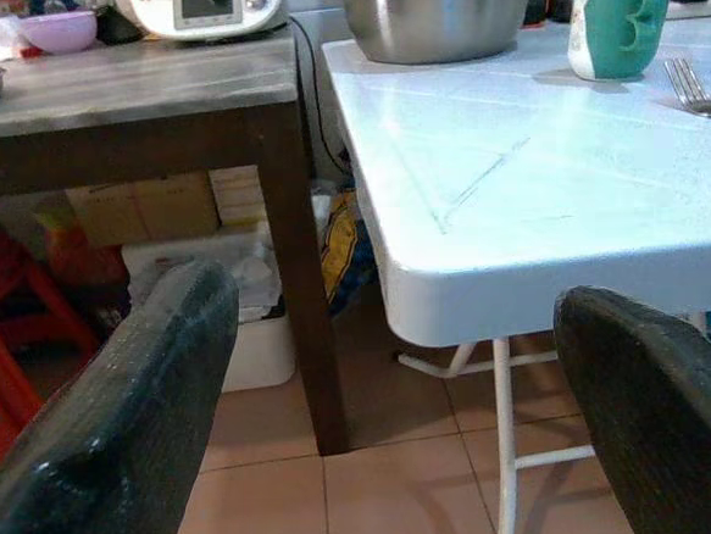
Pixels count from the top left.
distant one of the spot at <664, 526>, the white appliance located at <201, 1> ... the white appliance located at <201, 1>
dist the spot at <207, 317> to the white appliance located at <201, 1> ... 94.2 cm
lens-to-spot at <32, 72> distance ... 81.9 cm
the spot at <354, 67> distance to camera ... 62.9 cm
